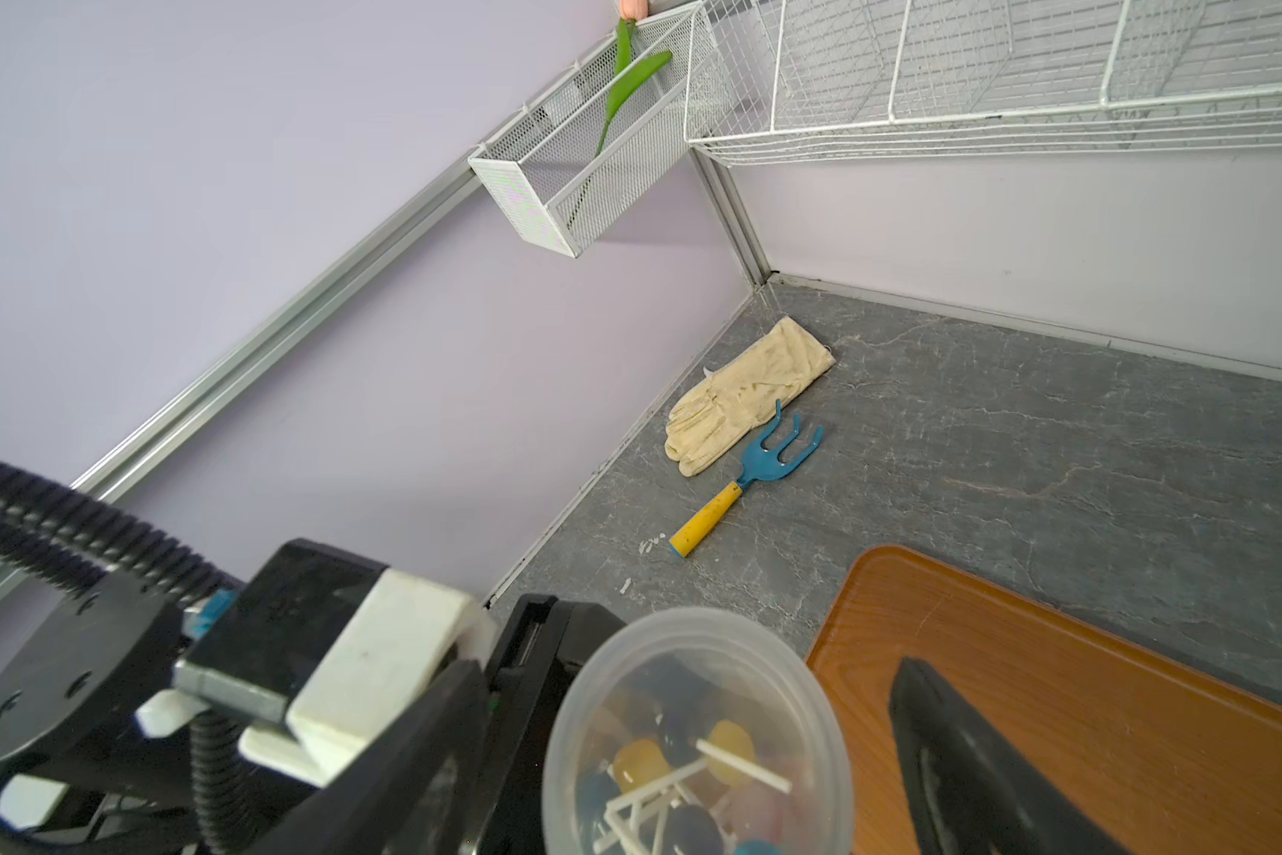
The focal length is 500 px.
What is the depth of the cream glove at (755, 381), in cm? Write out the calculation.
Real size ≈ 24.4 cm
Edges: (665, 450), (814, 338)
Size in the image = √((814 − 665)² + (450 − 338)²) = 186 px
Depth = focal length × real size ÷ size in the image = 500 × 24.4 ÷ 186 = 65.6 cm
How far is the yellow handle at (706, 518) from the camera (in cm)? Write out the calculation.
Real size ≈ 10.0 cm
Edges: (675, 550), (739, 486)
Size in the image = √((739 − 675)² + (550 − 486)²) = 91 px
Depth = focal length × real size ÷ size in the image = 500 × 10.0 ÷ 91 = 54.9 cm
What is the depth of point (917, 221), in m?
0.585
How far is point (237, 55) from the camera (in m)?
0.449
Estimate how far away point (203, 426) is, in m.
0.496
